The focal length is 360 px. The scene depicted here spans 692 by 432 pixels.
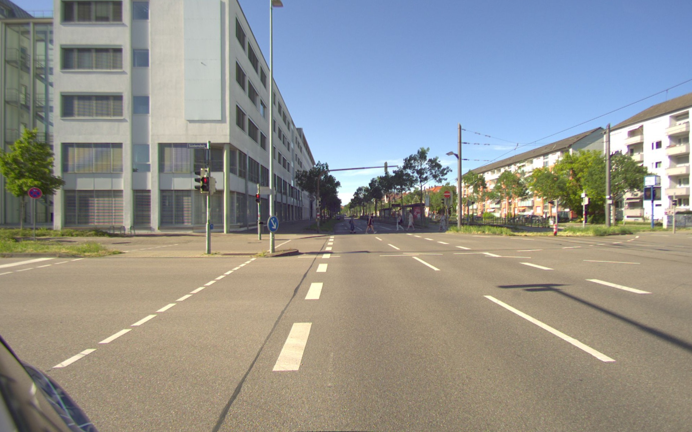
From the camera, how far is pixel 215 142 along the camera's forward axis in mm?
27460

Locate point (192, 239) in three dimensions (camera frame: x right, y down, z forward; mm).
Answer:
(-9658, 1559, 23432)

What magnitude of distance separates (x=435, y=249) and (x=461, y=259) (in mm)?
3916

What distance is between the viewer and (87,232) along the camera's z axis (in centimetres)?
2724

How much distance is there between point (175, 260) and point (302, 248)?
19.7 ft

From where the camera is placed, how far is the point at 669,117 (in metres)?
48.2

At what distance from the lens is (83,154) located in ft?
90.1

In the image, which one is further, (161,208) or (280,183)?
(280,183)

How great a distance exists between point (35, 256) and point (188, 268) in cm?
682

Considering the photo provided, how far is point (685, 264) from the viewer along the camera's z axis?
1008 centimetres

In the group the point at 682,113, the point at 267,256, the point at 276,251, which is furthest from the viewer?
the point at 682,113

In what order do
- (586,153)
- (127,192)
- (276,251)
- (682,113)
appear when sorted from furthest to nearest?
(586,153), (682,113), (127,192), (276,251)

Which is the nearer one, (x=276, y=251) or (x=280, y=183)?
(x=276, y=251)

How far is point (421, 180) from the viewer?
40.5 meters

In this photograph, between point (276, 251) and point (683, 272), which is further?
point (276, 251)

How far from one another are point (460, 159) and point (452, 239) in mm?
8304

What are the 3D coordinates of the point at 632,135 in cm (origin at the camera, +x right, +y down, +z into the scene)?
(4477, -1187, 5520)

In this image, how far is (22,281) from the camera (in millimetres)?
8525

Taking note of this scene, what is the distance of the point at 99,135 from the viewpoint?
27339 mm

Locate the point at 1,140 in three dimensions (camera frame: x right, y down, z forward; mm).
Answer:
(-29661, -6342, 31469)

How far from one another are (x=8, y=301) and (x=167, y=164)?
22.8m

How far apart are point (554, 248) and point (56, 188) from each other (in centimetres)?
3038

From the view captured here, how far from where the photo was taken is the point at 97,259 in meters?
12.5
